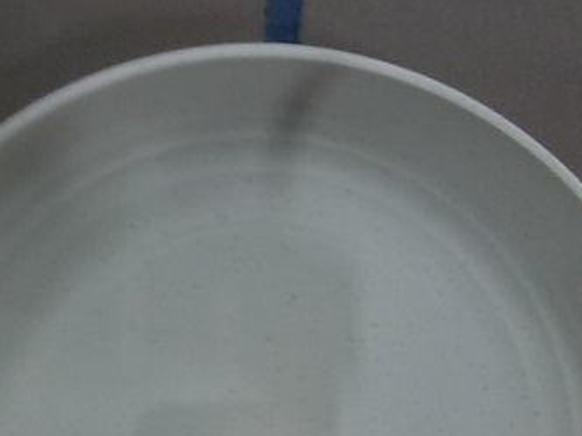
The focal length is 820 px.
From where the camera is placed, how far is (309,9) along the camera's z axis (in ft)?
0.706

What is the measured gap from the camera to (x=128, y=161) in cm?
19.6

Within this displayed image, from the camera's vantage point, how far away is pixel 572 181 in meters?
0.201

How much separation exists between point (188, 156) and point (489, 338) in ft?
0.294

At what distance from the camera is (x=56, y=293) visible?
0.656 feet

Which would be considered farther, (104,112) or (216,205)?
(216,205)

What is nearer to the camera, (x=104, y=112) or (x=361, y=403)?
(x=104, y=112)

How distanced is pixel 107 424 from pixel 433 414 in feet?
0.271

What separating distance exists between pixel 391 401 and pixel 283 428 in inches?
1.12

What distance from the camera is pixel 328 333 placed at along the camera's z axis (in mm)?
211

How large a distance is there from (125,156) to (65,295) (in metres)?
0.038

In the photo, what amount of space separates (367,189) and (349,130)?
0.017 meters

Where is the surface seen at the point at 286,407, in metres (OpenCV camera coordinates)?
(-0.001, 0.048, 0.209)

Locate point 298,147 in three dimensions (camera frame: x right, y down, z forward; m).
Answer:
(0.002, -0.018, 0.204)

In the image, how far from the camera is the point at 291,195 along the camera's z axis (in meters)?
0.208

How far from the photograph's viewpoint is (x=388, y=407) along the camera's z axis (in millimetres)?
213

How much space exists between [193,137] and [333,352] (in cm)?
6.5

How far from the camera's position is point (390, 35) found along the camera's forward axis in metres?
0.218

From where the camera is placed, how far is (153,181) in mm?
201

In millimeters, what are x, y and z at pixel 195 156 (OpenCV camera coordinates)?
(-24, -15, 201)
